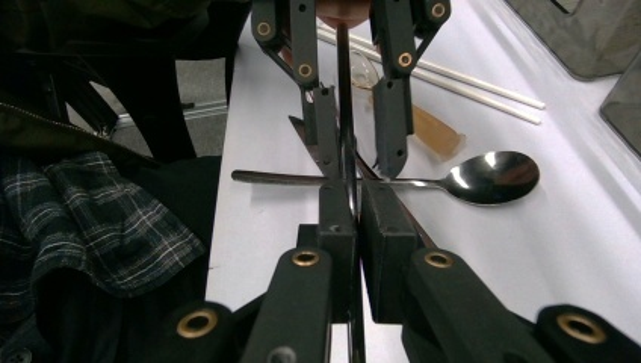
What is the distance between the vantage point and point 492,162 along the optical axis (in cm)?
19.3

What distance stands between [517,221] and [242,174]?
164 mm

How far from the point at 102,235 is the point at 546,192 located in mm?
319

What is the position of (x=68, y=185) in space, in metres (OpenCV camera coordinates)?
(-0.218, 0.003, 0.283)

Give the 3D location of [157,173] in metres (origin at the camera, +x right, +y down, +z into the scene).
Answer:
(-0.161, -0.008, 0.325)

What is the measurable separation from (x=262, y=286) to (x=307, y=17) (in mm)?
137

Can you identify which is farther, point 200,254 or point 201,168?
point 201,168

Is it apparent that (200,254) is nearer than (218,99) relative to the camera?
Yes

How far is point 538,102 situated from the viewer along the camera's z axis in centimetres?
23.0

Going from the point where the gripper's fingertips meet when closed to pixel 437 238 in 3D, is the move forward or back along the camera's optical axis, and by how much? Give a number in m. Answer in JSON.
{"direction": "forward", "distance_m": 0.072}

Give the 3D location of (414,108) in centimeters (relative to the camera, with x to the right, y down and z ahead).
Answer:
(6.6, -5.1, 22.8)

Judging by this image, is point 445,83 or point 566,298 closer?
point 566,298

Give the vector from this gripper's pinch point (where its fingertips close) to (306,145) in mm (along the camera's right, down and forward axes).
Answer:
(-19, -32, 124)

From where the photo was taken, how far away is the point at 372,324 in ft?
0.53

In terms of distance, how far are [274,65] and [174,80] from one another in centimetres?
15.5

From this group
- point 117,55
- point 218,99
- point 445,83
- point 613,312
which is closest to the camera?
point 613,312

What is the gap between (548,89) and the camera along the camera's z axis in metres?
0.24

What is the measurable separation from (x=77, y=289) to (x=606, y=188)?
356mm

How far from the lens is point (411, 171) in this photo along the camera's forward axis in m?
0.21

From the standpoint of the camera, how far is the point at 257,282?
0.18m

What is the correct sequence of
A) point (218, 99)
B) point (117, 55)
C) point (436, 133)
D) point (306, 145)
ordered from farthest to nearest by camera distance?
point (218, 99) > point (117, 55) > point (306, 145) > point (436, 133)

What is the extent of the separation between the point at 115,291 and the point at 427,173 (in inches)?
9.69

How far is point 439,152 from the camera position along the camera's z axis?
21.3cm

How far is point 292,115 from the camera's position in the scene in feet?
0.86

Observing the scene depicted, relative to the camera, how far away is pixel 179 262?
0.865 feet

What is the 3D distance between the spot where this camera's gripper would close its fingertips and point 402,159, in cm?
3.7

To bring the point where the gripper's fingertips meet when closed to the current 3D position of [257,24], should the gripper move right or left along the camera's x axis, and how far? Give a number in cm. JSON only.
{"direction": "left", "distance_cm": 3.4}
